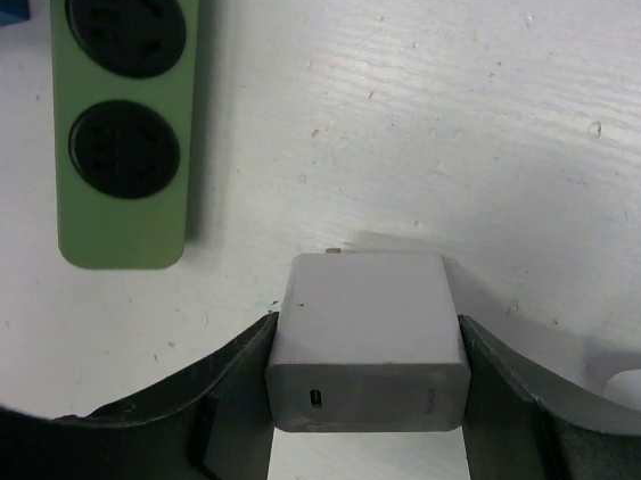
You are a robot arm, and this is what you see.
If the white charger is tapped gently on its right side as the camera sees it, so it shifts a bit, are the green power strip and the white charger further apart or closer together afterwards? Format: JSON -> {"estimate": "closer together"}
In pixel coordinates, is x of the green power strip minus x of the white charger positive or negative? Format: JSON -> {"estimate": "negative"}
